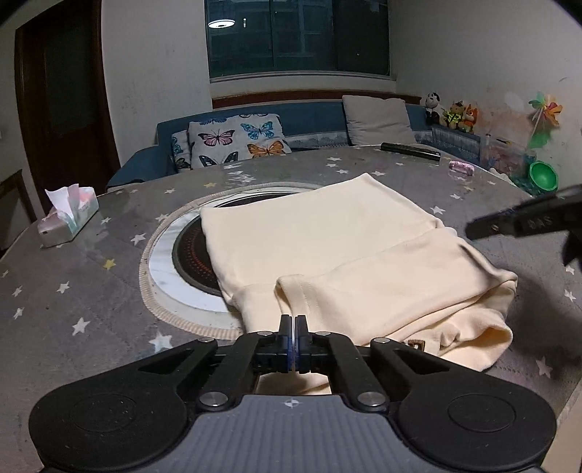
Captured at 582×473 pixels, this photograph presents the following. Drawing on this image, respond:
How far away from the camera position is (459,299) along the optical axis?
0.639 ft

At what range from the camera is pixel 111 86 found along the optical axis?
1.316 meters

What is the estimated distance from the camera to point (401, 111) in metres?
1.893

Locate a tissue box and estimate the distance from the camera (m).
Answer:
(67, 215), 0.332 m

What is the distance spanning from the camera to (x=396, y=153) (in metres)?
0.630

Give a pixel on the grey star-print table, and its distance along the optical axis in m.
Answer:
(73, 291), 0.245 m

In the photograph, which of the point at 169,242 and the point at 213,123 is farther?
the point at 213,123

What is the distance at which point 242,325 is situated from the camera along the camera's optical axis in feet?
0.698

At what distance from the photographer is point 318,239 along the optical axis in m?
0.309

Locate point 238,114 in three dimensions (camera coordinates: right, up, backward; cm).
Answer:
(-36.5, 94.1, -161.3)

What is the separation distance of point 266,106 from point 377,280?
1803 mm

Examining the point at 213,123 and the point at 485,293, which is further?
the point at 213,123

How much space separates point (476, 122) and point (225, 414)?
2.581m

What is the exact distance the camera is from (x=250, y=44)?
1982mm

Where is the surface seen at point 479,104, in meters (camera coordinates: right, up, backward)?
(1.573, 1.273, -1.607)

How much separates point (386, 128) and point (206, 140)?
4.426ft

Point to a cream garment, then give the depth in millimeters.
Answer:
(327,255), 283 millimeters

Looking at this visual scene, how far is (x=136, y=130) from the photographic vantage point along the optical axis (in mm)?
1578

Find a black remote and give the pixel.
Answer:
[411,151]

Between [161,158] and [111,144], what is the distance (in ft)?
1.923

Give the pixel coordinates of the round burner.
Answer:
(189,255)

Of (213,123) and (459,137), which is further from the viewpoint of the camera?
(459,137)
